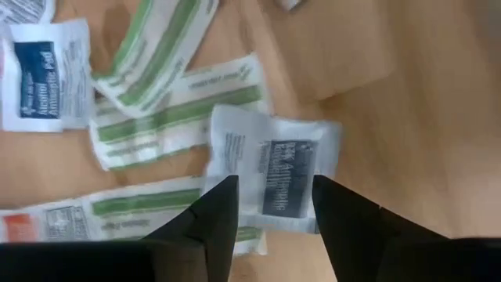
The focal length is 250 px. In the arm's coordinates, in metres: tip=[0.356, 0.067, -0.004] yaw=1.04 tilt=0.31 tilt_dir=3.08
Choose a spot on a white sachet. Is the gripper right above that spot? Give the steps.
White sachet: at (273, 172)
Spot straight below the gripper: (280, 180)
Gap right in the image ≈ -0.003 m
Gap up in the image ≈ 0.003 m
Image right, in the arm's axes = (cos(yaw), sin(yaw)) = (cos(1.04), sin(1.04)) = (0.506, 0.862)
Image up, in the arm's axes = (-sin(yaw), cos(yaw)) = (-0.862, 0.506)
Move = gap right × image right + gap up × image up = -0.003 × (0.506, 0.862) + 0.003 × (-0.862, 0.506) = (-0.004, -0.001) m
New position = tip + move = (0.356, 0.067) + (-0.004, -0.001) = (0.352, 0.066) m
Length of the move = √((-0.004)² + (-0.001)²) = 0.004 m
Lined up (within 0.02 m)? 0.004 < 0.02, so yes
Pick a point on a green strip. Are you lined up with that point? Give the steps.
Green strip: at (176, 110)
Spot straight below the gripper: (280, 180)
Gap right in the image ≈ -0.046 m
Gap up in the image ≈ 0.031 m
Image right, in the arm's axes = (cos(yaw), sin(yaw)) = (cos(1.04), sin(1.04)) = (0.506, 0.862)
Image up, in the arm's axes = (-sin(yaw), cos(yaw)) = (-0.862, 0.506)
Move = gap right × image right + gap up × image up = -0.046 × (0.506, 0.862) + 0.031 × (-0.862, 0.506) = (-0.050, -0.024) m
New position = tip + move = (0.356, 0.067) + (-0.050, -0.024) = (0.306, 0.043) m
Length of the move = √((-0.050)² + (-0.024)²) = 0.055 m
Lined up (within 0.02 m)? 0.055 ≥ 0.02, so no
